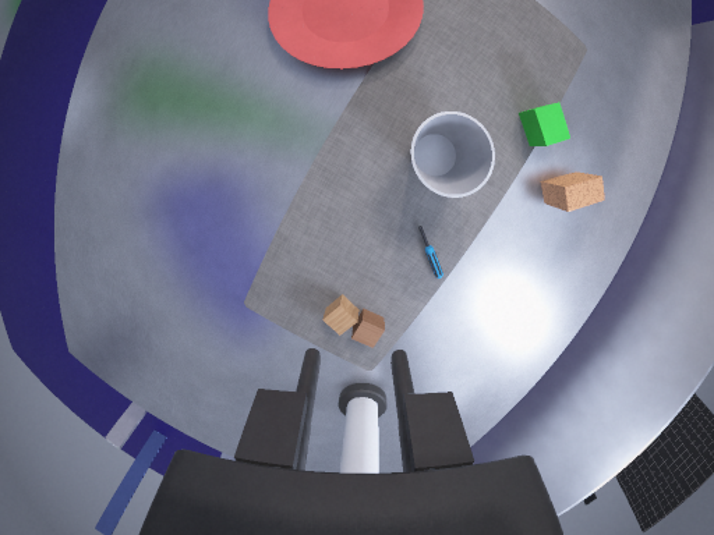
> Move the jaws to point at the box at (573, 191): how far each way? Use a full sentence.
The lateral and vertical move bringing the gripper in line with the box at (573, 191) is 27.8 centimeters right and 5.6 centimeters up.
> What forward distance along the tool axis separates the fingertips from point (484, 57)? Use a full sentence.
Moving straight along its axis, the tool tip reaches the level of point (484, 57) after 29.3 centimeters.
> In this image, is the screwdriver less than 67 centimeters from the tips of the fingers? True or false?
True
> Measured only along the gripper's pointing direction, how far away from the fingertips is the cup? Use a full sentence.
The cup lies ahead of the gripper tips, along the gripper axis, by 28.7 centimeters.
> Would you say the end effector should go up or down, in its camera view, to point directly at the cup? Use a full sentence.
Per the wrist feed, pointing the jaws at the cup needs a move up.
> Along the line the hand is pointing, how far ahead of the fingertips does the box at (573, 191) lie? Use a full sentence.
Along where the gripper points, the separation between its tips and the box at (573, 191) is 22.0 centimeters.
> How much reach is still needed along the approach axis to get level with the cube at (340, 315)? Use a full sentence.
The approach depth from the fingertips to the cube at (340, 315) is about 25.6 centimeters.
